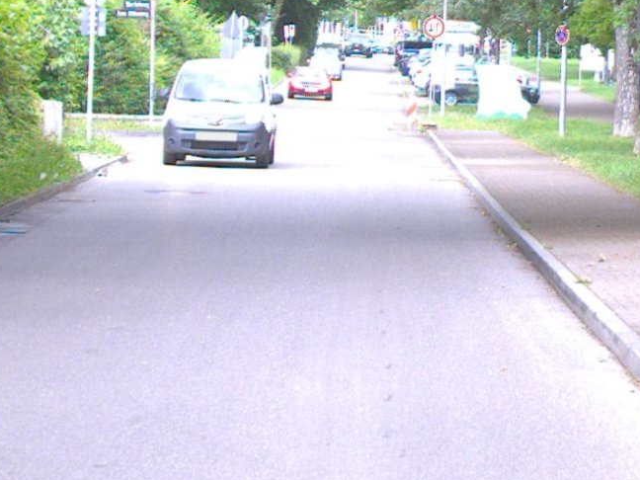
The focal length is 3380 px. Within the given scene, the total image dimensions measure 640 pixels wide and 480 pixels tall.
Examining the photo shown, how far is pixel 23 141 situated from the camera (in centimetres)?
4314

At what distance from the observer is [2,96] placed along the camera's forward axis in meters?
41.9

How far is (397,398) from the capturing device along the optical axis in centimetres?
1766

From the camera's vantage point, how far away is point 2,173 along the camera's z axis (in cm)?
3994
